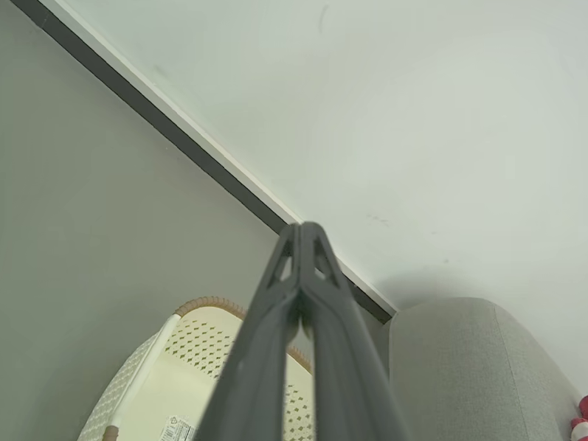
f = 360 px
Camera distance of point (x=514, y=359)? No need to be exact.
609 millimetres
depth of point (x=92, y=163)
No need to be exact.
561 millimetres
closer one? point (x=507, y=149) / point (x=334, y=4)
point (x=334, y=4)
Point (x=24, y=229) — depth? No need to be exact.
448 millimetres
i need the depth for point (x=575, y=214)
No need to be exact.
681 millimetres
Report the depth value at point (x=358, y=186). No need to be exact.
708 millimetres
